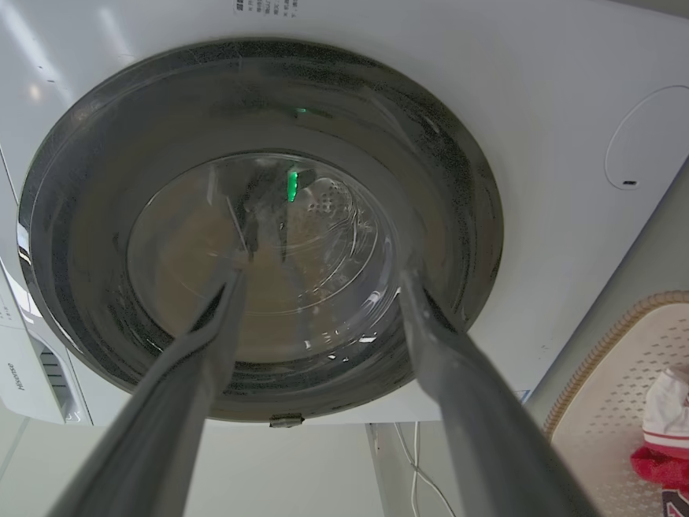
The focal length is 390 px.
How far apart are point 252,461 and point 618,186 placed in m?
1.34

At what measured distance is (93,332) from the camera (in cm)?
42.3

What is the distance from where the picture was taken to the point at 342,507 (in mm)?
1309

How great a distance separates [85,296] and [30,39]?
0.24 metres

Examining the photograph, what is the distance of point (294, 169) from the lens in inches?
15.53

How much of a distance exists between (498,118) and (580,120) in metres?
0.10

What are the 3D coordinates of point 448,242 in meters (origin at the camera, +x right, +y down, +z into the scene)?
(0.112, -0.018, 0.429)

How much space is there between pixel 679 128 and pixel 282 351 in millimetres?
550

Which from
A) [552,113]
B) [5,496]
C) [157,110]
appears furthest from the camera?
[5,496]

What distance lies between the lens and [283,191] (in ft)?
1.37

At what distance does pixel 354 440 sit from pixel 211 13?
149.5 centimetres

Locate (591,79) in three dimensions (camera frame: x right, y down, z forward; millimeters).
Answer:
(240, -174, 386)

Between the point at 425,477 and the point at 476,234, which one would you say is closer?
the point at 476,234

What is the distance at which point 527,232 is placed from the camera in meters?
0.48

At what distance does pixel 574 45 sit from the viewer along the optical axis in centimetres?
36.4

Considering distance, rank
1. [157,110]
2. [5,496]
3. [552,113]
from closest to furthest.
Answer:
1. [157,110]
2. [552,113]
3. [5,496]

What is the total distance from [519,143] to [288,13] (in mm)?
259

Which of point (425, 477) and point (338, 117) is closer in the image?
point (338, 117)

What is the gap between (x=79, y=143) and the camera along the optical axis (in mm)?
290

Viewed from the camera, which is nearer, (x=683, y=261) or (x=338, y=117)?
(x=338, y=117)

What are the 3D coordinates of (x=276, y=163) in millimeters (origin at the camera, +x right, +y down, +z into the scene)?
(-69, -97, 390)

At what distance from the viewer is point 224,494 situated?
48.94 inches

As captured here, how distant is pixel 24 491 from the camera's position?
3.758ft
